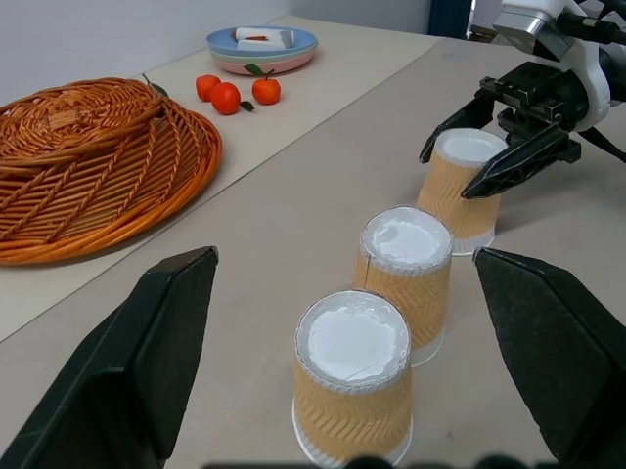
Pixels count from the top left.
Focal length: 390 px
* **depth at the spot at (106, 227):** 322 mm
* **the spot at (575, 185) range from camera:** 365 mm
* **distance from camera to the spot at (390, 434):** 183 mm
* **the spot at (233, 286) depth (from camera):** 301 mm
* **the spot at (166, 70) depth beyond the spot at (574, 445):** 612 mm
